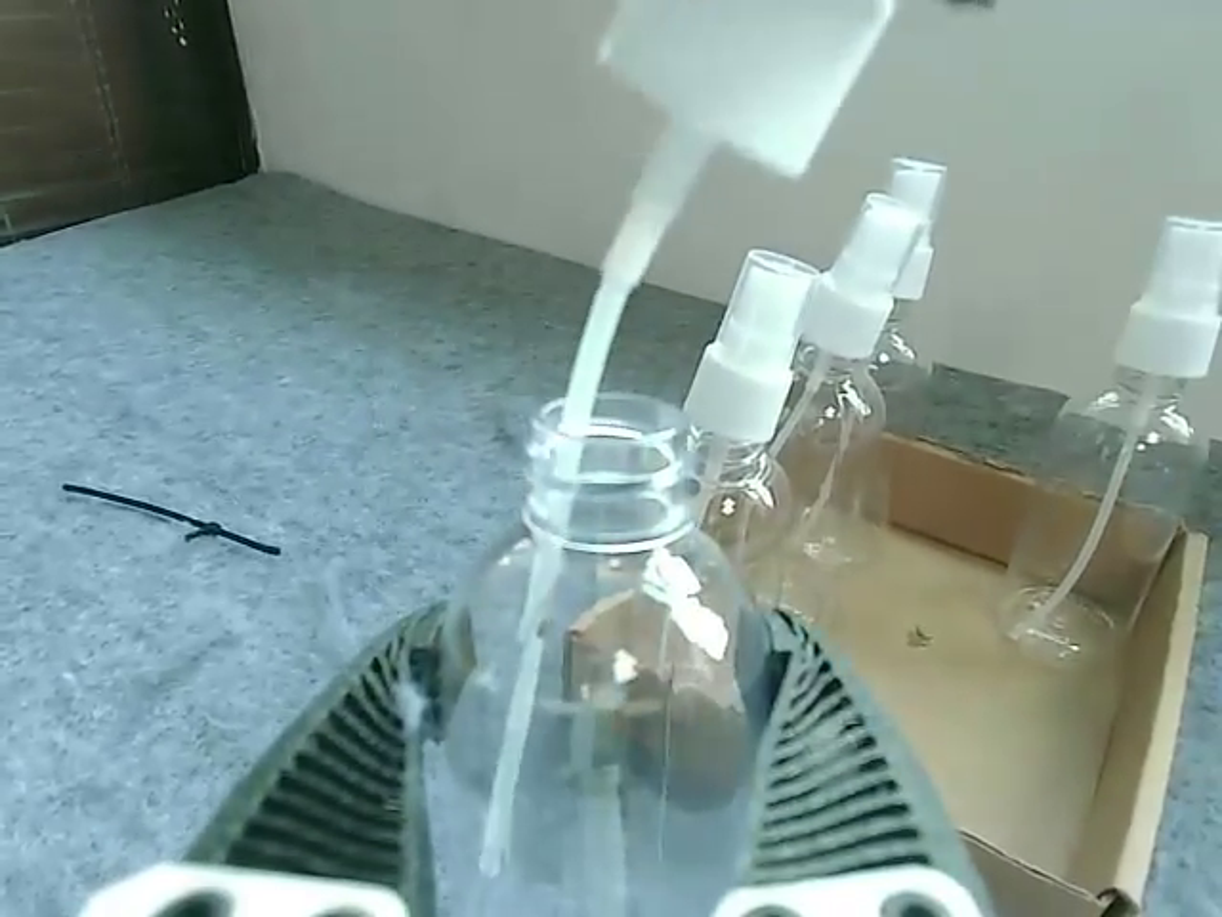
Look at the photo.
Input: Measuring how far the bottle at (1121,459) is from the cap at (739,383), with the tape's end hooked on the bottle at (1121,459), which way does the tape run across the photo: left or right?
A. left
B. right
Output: A.
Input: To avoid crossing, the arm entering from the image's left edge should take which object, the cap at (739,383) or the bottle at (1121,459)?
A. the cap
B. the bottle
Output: A.
